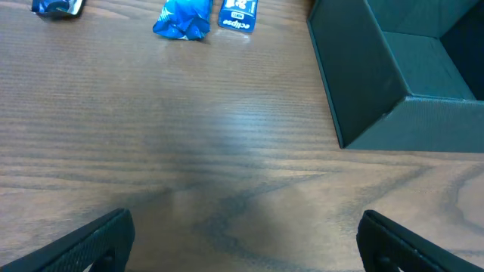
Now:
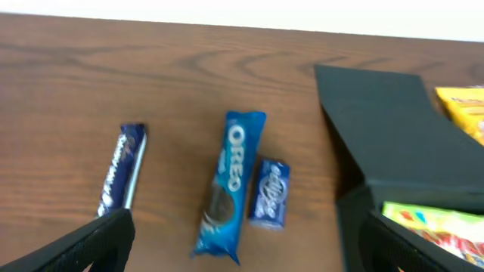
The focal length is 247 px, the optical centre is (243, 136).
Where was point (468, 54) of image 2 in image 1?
out of view
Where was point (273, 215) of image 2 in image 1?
[244, 7]
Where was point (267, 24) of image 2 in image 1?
out of view
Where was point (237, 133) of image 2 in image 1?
out of view
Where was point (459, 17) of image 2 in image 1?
out of view
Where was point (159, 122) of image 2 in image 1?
out of view
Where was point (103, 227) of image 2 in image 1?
on the gripper
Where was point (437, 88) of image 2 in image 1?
out of view
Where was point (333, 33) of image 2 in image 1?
out of view
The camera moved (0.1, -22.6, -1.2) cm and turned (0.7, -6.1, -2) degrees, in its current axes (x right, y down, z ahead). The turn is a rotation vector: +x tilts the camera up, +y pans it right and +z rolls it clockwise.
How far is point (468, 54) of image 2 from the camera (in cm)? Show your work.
Same point in image 1: out of view, so can't triangulate
Depth by eye ≈ 49.5 cm
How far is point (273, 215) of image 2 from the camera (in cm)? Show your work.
Same point in image 1: (244, 7)
Lens distortion: small
Without the rotation = (244, 7) rotated by (-0.7, 6.1, 2) degrees = (275, 10)
Shift in y = 10 − 215 = -205 px
Pixels from centre = 10 − 136 = -126 px
Depth = (focal length × move down − pixels from centre × move ahead) ÷ shift = (247 × (-22.6) − (-126) × (-1.2)) ÷ (-205) = (-5582.2 − 151.2) ÷ (-205) = -5733.4 ÷ (-205) = 28.0 cm
